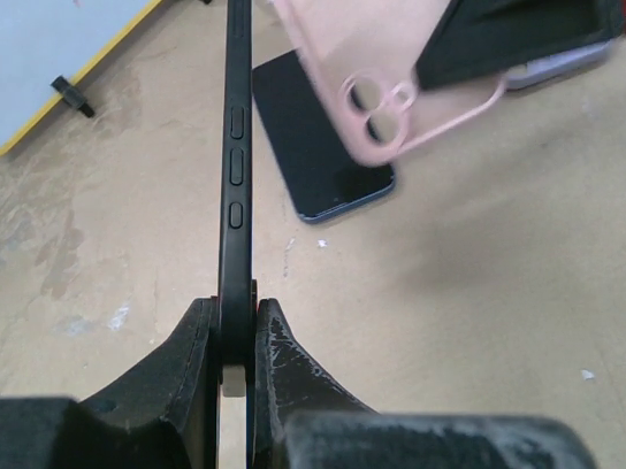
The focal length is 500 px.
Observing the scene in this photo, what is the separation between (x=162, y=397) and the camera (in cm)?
7.5

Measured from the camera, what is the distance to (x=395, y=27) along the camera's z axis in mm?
255

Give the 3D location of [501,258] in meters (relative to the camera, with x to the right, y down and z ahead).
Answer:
(0.111, 0.014, 0.304)

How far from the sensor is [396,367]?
0.969ft

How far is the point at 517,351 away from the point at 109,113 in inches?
14.31

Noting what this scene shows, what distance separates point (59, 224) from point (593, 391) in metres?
0.383

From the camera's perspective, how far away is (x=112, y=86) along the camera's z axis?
43.0cm

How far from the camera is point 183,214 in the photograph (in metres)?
0.365

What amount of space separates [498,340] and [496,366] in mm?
14

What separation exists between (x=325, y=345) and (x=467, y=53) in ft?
0.601

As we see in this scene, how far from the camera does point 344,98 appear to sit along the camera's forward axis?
24.4 centimetres

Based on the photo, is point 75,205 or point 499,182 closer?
point 499,182

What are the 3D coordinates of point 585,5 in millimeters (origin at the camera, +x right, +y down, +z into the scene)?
(93, -79, 176)

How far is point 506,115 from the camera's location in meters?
0.335

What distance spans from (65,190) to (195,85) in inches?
5.57

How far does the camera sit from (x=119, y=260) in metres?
0.364

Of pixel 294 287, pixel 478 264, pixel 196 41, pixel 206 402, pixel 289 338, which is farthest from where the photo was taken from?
pixel 196 41

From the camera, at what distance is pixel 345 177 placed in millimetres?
335

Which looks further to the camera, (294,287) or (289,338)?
(294,287)

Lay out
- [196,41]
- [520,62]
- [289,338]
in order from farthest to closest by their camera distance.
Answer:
[196,41] > [520,62] > [289,338]

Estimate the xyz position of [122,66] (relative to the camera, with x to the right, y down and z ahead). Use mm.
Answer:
(-175, -155, 436)

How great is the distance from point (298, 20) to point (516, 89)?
17.2 centimetres

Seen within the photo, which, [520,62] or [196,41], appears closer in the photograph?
[520,62]
